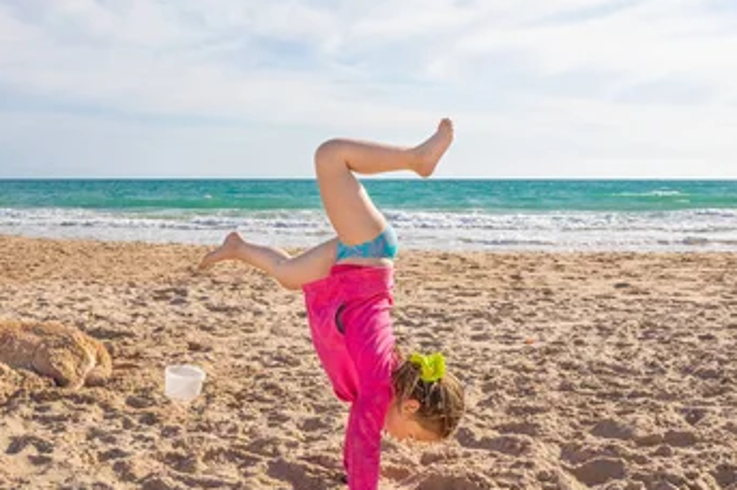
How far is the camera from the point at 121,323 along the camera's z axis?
780 cm

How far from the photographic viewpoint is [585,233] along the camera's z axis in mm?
22996

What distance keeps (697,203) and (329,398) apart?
3453cm

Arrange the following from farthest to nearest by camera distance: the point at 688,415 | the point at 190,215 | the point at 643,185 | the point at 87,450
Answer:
1. the point at 643,185
2. the point at 190,215
3. the point at 688,415
4. the point at 87,450

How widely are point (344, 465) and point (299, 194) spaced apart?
42.6 m

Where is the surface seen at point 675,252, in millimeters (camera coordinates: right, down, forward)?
(5779, 130, 16242)

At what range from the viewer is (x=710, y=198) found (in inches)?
1589

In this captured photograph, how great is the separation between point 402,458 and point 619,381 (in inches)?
87.1

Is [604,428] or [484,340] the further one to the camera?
[484,340]

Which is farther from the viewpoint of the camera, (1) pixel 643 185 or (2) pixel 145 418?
(1) pixel 643 185

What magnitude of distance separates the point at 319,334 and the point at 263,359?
9.63 ft

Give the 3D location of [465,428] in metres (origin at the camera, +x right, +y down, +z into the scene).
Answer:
(0.56, 1.08, 5.04)

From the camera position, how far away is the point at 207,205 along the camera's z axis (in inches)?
1373

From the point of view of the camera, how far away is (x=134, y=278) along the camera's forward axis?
11.3 m

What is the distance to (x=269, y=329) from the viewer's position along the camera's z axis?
7796 millimetres

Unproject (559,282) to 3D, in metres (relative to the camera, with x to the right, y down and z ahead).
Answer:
(2.51, 0.49, 11.27)

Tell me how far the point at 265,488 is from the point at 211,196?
39.8 metres

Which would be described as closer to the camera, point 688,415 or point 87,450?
point 87,450

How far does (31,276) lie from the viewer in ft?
38.0

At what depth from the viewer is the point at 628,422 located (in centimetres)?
513

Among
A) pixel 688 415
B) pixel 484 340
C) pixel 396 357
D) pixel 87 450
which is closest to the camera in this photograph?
pixel 396 357

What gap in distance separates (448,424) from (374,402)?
1.05 ft

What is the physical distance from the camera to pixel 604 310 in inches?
357
